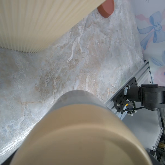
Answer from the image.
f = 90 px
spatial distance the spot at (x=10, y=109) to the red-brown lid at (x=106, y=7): 41.3 centimetres
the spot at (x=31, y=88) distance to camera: 21.4 centimetres
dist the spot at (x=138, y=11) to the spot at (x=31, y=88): 64.7 centimetres
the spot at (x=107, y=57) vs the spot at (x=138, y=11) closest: the spot at (x=107, y=57)
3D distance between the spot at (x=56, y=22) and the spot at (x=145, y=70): 60.6 centimetres
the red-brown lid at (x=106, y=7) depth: 33.6 centimetres
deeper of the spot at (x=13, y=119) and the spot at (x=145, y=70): the spot at (x=145, y=70)
